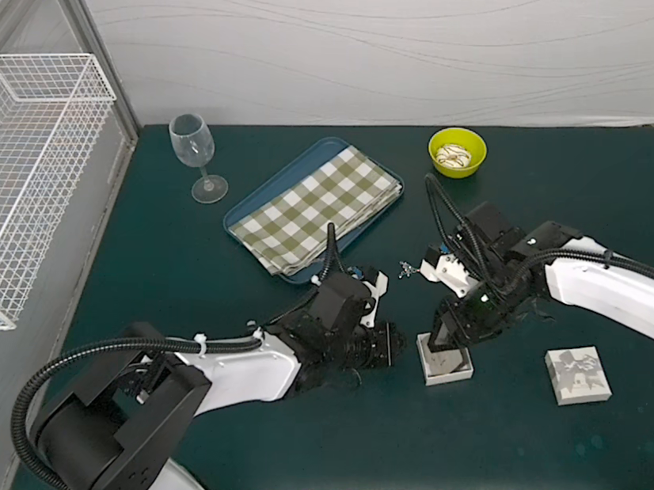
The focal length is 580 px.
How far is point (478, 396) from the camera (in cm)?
88.5
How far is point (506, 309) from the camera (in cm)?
73.3
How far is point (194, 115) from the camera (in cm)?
101.0
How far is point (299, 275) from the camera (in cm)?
100.4
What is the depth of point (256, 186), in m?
1.12
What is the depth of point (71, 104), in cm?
70.9
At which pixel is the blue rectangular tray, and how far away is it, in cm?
(286, 181), 114.1 cm
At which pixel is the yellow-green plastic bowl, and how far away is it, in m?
(474, 143), 1.165 m
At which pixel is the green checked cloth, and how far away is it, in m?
(287, 234), 1.059 m
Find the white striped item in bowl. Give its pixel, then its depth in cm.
(453, 155), 115.4 cm
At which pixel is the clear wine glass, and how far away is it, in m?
(191, 138), 0.997 m
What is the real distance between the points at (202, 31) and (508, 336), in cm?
75.4
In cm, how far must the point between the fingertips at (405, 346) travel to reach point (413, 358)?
3.1
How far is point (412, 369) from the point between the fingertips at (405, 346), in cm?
4.1
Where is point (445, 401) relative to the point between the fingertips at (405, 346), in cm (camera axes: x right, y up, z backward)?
5.9, -7.9, 1.9
